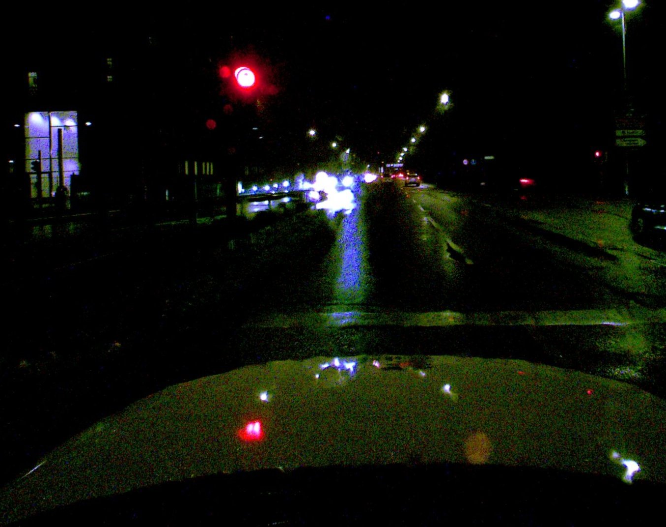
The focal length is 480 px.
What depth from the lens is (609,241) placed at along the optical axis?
10029 mm

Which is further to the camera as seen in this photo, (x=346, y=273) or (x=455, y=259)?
(x=455, y=259)

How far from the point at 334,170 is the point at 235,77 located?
110 ft

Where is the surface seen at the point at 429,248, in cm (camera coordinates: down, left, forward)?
(-29, -204, 998)

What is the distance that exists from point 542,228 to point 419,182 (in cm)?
4840

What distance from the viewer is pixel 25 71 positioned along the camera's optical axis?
43.6 m

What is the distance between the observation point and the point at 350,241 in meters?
11.3

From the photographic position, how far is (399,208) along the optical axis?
21130 mm

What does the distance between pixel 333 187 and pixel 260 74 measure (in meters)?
41.5

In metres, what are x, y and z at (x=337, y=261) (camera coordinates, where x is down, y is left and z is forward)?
(-0.05, -0.11, 8.97)

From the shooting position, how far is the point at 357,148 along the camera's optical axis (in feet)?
136

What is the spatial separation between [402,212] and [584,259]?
35.4 ft

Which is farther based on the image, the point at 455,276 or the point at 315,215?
the point at 315,215

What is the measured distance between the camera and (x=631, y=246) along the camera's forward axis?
9.19 metres

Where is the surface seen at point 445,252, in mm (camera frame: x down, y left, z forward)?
(-205, -2258, 9460)

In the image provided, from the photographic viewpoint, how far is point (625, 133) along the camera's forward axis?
23215 millimetres

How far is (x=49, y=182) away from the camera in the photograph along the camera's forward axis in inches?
1441

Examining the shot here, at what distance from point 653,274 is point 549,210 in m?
11.4

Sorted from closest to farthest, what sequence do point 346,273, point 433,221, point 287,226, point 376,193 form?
1. point 346,273
2. point 287,226
3. point 433,221
4. point 376,193

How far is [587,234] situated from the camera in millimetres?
11147

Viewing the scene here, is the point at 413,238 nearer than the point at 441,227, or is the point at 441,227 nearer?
the point at 413,238

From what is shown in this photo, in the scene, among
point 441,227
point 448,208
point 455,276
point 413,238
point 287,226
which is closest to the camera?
point 455,276

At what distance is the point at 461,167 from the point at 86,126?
36.9 meters
